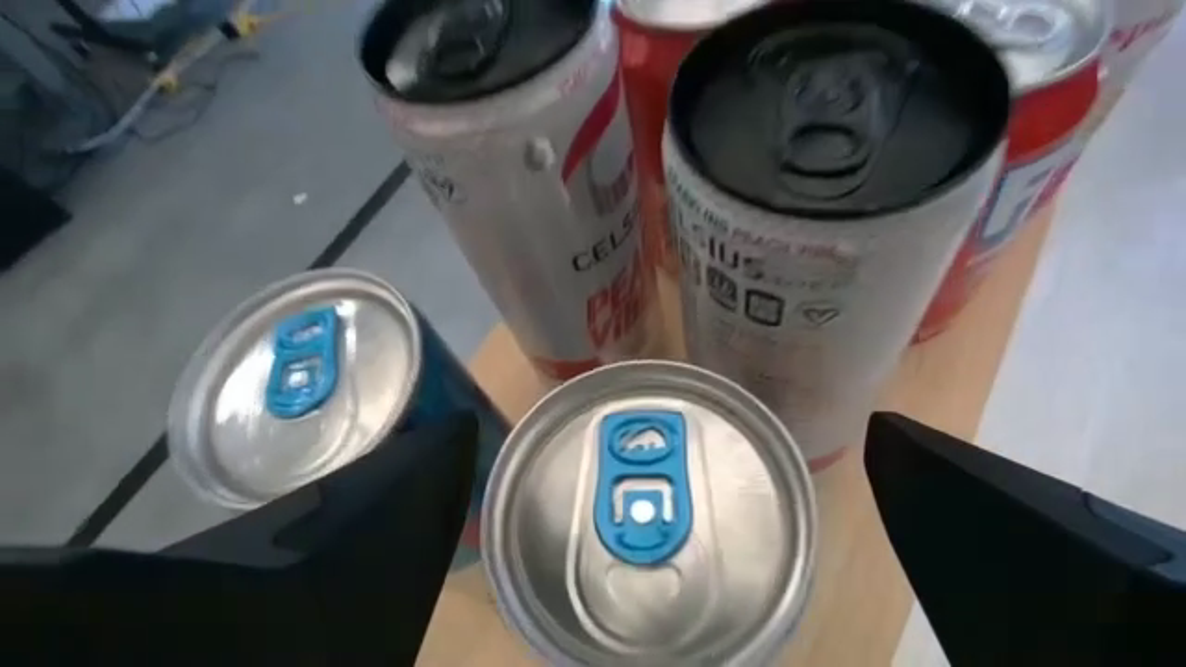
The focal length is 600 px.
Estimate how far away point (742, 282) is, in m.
0.11
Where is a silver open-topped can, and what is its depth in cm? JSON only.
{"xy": [323, 369], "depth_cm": 12.1}
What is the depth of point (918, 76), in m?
0.10
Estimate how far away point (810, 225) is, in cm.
9.2
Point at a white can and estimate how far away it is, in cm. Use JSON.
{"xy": [512, 132], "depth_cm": 12.4}
